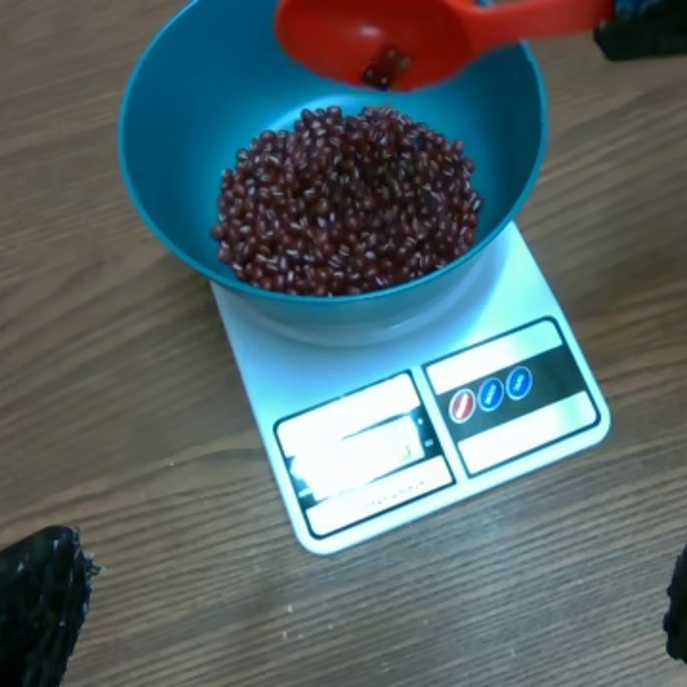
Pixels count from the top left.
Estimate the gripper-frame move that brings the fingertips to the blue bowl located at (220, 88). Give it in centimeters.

left: 7.9 centimetres, up: 5.3 centimetres, forward: 23.9 centimetres

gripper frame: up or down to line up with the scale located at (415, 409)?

down

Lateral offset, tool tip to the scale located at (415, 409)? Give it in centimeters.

right: 1.2 centimetres

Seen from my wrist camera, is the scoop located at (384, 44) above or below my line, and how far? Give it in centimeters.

up: 7.1 centimetres

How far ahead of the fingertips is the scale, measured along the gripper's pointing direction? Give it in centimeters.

17.0 centimetres

